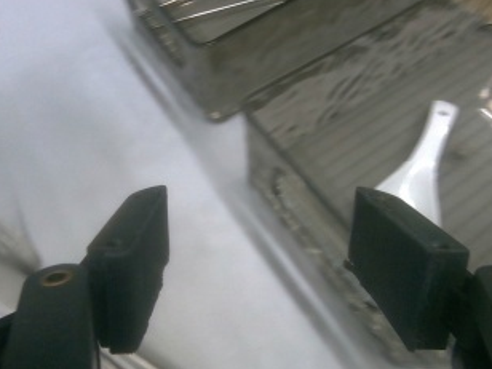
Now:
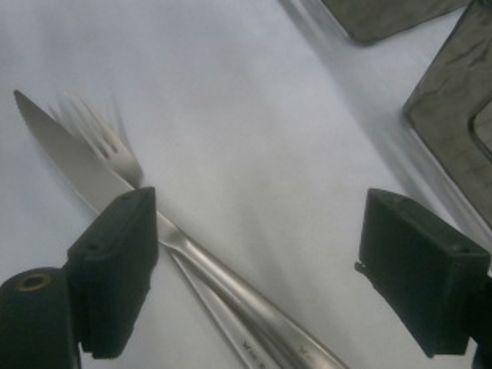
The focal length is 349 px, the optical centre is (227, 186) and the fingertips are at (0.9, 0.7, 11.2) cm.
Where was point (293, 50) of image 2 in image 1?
[161, 133]
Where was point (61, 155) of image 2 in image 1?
out of view
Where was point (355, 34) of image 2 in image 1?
[208, 115]
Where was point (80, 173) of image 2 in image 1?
out of view
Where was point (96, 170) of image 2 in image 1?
out of view
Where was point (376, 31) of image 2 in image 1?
[223, 111]
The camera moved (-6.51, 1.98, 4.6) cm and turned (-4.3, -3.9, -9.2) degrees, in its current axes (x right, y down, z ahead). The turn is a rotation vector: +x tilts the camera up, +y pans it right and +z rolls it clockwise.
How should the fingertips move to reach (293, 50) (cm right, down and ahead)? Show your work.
Match in image 1: (161, 133)
Lens distortion: small
With the camera's turn undone = (161, 133) rotated by (4.3, 3.9, 9.2) degrees = (196, 99)
Shift in x = 196 - 293 = -97 px
Pixels from centre = 196 - 227 = -31 px
Depth = (focal length * move right - pixels from centre * move ahead) / shift = (349 * (-6.51) - (-31) * 4.6) / (-97) = (-2271.99 - (-142.6)) / (-97) = -2129.39 / (-97) = 22.0 cm
Right of the camera = (x - centre x) * depth / focal length = (293 - 227) * 22.0 / 349 = 4.2 cm
Down from the camera = (y - centre y) * depth / focal length = (50 - 186) * 22.0 / 349 = -8.6 cm
From the fingertips = (right, down, depth) - fingertips = (4.2, -8.6, 22.0) - (0.9, 0.7, 11.2) = (3.3, -9.3, 10.8) cm
Between the fingers? no
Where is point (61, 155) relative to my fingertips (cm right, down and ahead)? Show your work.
Match in image 1: out of view, so can't triangulate
Depth ~ 17.6 cm
Right of the camera = (x - centre x) * depth / focal length = (61 - 227) * 17.6 / 349 = -8.4 cm
Down from the camera = (y - centre y) * depth / focal length = (155 - 186) * 17.6 / 349 = -1.6 cm
From the fingertips = (right, down, depth) - fingertips = (-8.4, -1.6, 17.6) - (0.9, 0.7, 11.2) = (-9.3, -2.3, 6.4) cm
Between the fingers? no
